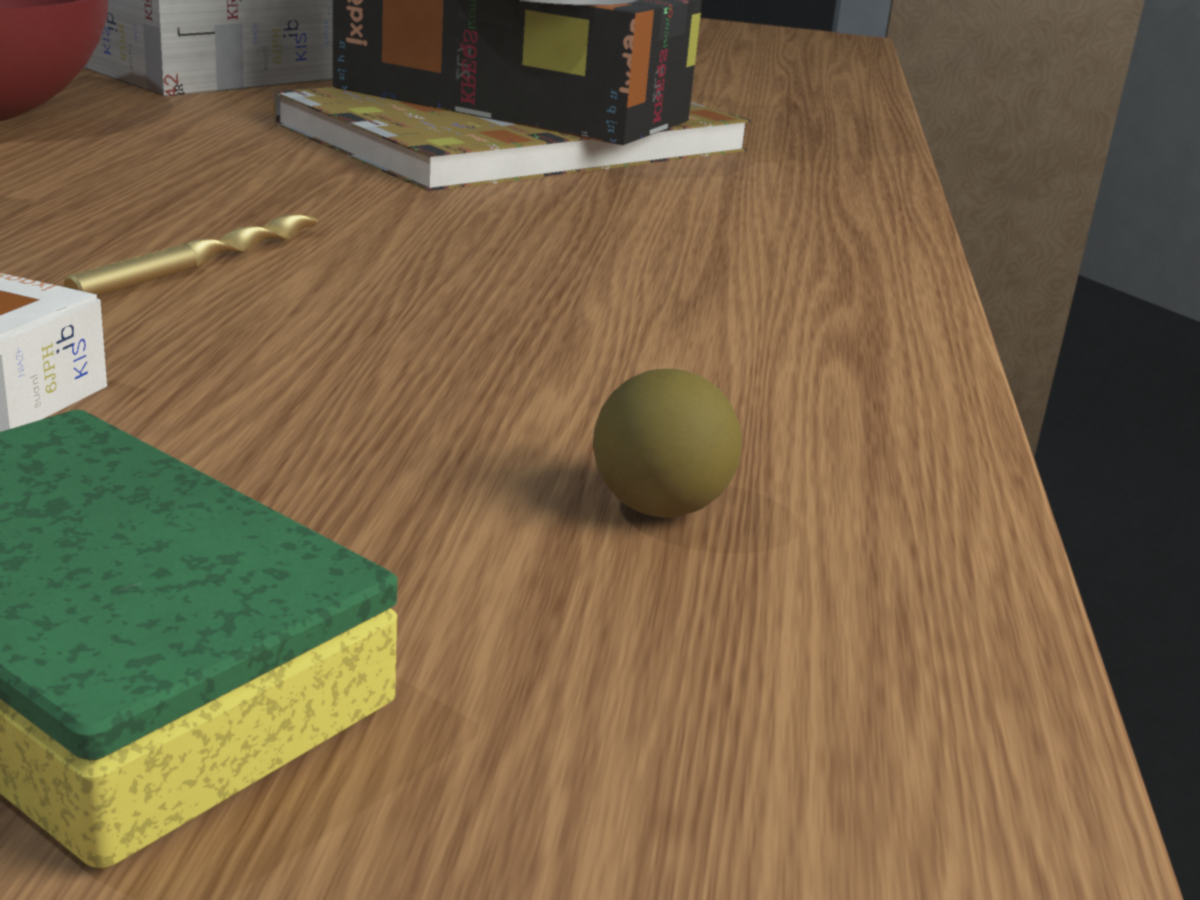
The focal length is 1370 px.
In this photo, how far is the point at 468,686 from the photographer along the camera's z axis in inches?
9.39

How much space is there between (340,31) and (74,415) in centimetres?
38.0

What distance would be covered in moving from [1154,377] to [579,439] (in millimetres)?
2924

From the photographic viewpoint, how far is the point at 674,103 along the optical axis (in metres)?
0.59

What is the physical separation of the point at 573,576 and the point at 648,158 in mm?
355

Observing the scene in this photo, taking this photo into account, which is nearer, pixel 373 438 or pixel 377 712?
pixel 377 712

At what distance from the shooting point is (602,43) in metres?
0.55

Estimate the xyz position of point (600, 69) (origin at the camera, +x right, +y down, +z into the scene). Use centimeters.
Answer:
(0.0, -15.2, 55.0)

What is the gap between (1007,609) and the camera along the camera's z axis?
27.7 cm

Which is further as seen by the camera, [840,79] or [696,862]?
[840,79]

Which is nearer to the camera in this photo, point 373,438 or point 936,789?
point 936,789

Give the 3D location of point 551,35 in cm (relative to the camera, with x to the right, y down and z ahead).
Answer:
(-2.0, -16.7, 55.4)

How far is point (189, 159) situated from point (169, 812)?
393 mm

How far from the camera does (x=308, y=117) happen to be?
0.58 metres

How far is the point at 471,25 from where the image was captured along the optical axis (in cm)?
57.0

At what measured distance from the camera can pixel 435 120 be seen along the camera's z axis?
57.1 centimetres

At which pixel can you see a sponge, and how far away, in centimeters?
(165,636), 20.0 centimeters

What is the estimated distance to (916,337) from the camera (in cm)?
42.0
